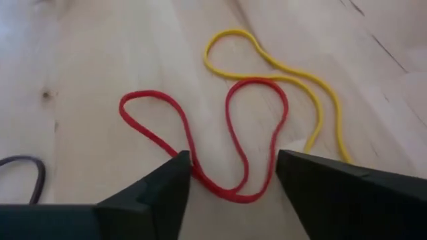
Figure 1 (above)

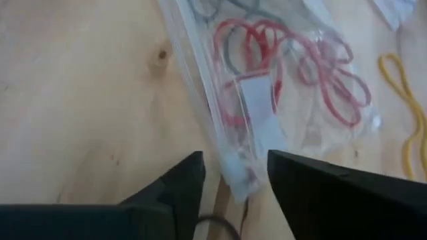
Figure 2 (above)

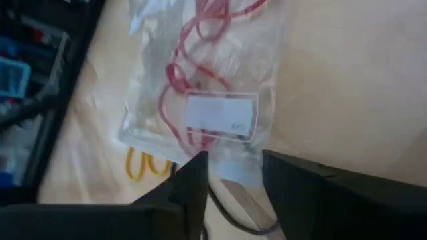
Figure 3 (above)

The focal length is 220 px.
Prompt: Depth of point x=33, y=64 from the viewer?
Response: 35.7 cm

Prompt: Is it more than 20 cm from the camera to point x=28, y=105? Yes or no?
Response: yes

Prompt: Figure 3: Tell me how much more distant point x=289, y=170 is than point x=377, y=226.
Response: 4.7 cm

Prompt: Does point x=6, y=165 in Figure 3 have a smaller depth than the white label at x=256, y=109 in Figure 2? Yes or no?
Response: no

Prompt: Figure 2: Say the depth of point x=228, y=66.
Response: 13.2 cm

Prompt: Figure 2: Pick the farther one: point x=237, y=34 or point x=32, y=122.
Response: point x=237, y=34

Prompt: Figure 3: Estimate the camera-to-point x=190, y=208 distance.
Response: 6.9 cm

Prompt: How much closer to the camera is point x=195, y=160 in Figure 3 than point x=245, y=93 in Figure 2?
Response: 4.0 cm

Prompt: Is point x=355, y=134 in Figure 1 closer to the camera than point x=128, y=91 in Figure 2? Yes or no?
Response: yes

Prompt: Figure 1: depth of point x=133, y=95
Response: 9.3 cm

